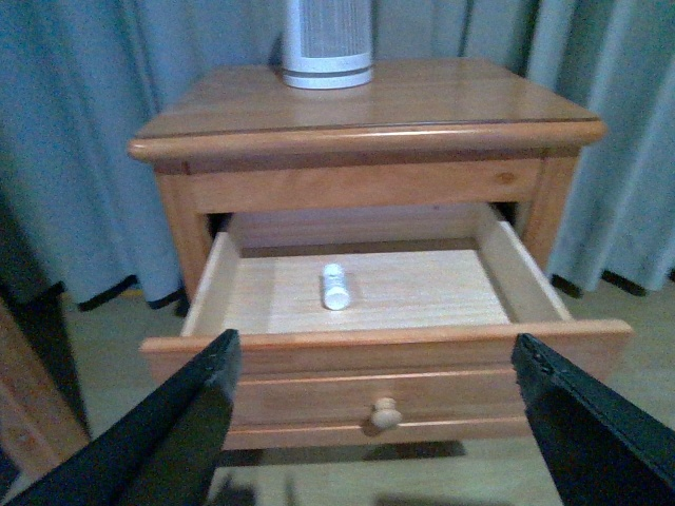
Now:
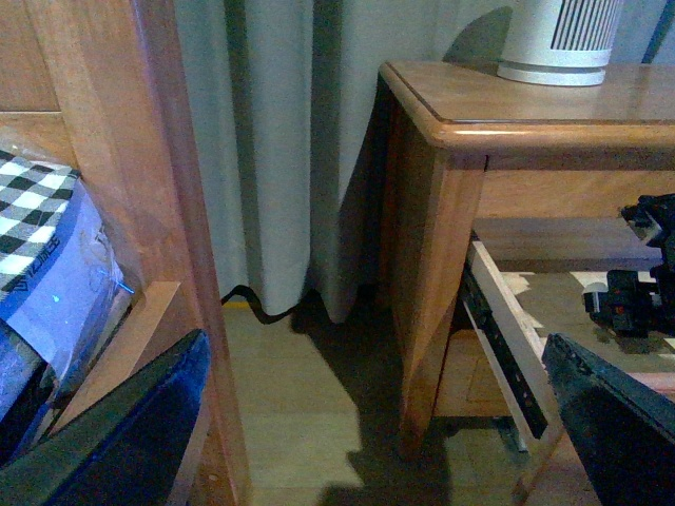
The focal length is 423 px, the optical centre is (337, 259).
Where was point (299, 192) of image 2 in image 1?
hidden
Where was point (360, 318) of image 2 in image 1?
hidden
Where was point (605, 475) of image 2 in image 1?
on the gripper
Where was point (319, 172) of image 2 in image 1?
hidden
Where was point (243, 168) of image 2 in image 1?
hidden
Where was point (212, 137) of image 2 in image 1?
hidden
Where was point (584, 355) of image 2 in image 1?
on the gripper
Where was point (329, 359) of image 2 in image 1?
hidden
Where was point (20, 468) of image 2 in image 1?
on the gripper
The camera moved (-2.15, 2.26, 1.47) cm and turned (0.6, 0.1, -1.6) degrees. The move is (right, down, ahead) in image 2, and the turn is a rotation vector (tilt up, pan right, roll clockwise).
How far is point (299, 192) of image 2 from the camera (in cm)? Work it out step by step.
In image 1: hidden, so can't triangulate
Depth: about 75.9 cm
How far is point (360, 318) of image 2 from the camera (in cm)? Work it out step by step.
In image 1: hidden, so can't triangulate
Depth: about 93.9 cm
